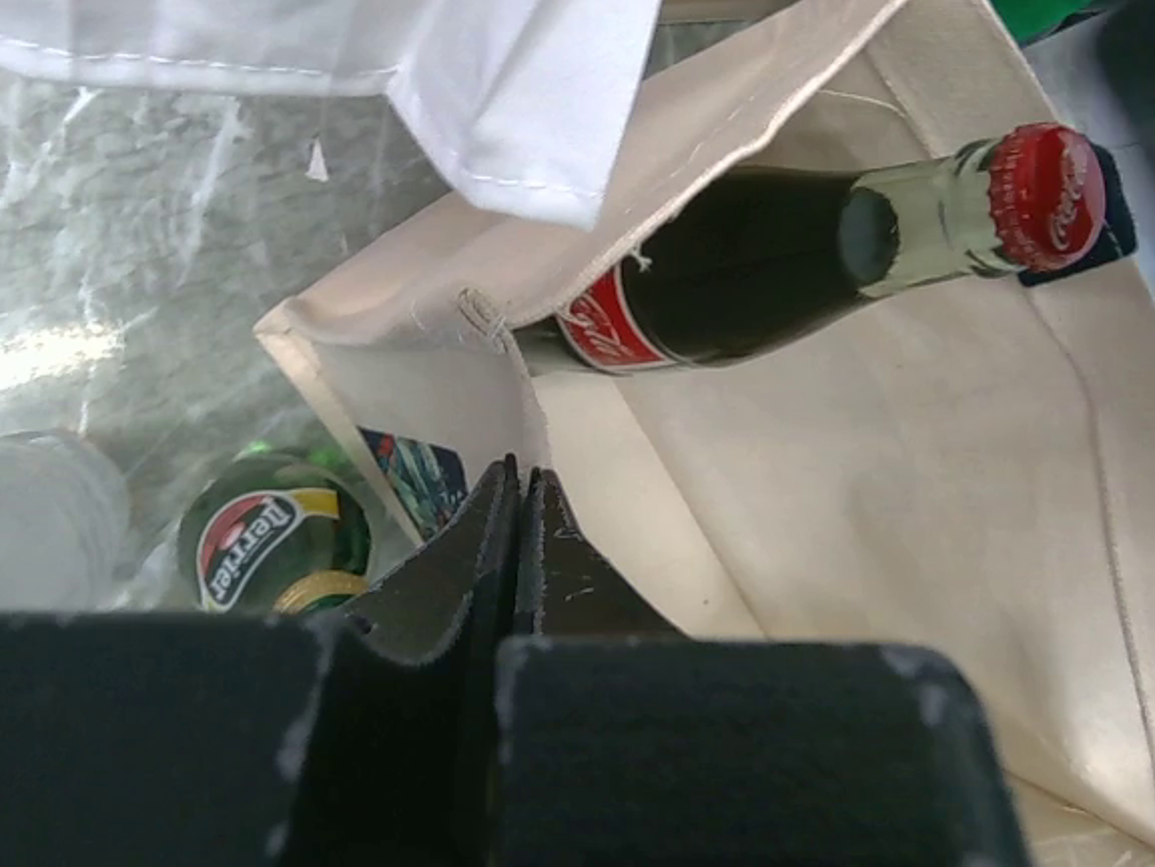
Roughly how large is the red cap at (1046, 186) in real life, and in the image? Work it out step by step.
Real size ≈ 2.7 cm
Endpoints: (1046, 123), (1046, 269)
Size in the image = 269 − 123 = 146 px
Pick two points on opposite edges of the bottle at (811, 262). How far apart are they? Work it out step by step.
Real size ≈ 4.1 cm
Endpoints: (786, 171), (829, 323)
Size in the image = √((829 − 786)² + (323 − 171)²) = 158 px
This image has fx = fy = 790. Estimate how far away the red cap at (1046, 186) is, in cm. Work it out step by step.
Distance = focal length × real size ÷ size in the image = 790 × 2.7 ÷ 146 = 14.6 cm
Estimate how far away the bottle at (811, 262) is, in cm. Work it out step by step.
Distance = focal length × real size ÷ size in the image = 790 × 4.1 ÷ 158 = 20.5 cm
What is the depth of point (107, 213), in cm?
32.4
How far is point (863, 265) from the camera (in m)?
0.185
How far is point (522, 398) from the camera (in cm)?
15.1
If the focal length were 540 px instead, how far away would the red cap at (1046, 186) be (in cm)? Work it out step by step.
Distance = focal length × real size ÷ size in the image = 540 × 2.7 ÷ 146 = 10.0 cm
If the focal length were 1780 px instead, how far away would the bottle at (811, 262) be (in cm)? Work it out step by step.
Distance = focal length × real size ÷ size in the image = 1780 × 4.1 ÷ 158 = 46.2 cm
